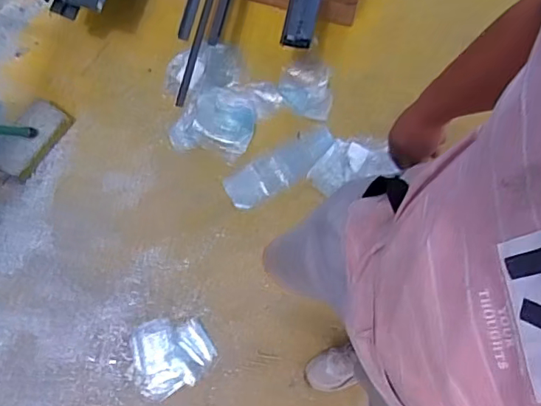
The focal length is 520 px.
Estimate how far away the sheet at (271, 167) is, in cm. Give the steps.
Endpoints: (229, 198), (333, 137)
Real span ≈ 36.1 cm
Apparent span = √((333 - 229)² + (198 - 137)²) = 121 px
Depth = focal length · real span / apparent span = 520 · 36.1 / 121 = 155.1 cm
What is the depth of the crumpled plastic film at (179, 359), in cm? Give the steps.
Endpoints: (132, 355), (217, 355)
Real span ≈ 24.4 cm
Apparent span = 217 - 132 = 85 px
Depth = focal length · real span / apparent span = 520 · 24.4 / 85 = 149.3 cm
